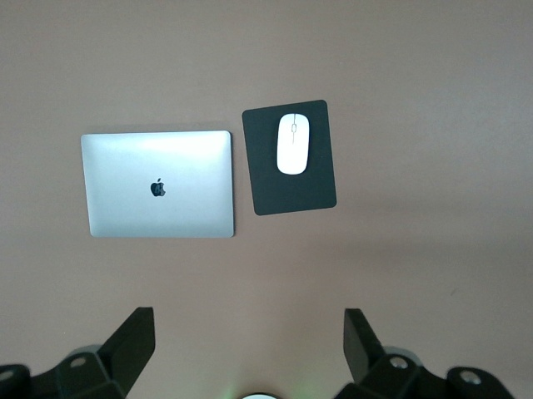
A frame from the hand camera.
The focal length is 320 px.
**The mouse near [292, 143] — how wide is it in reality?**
5.8 cm

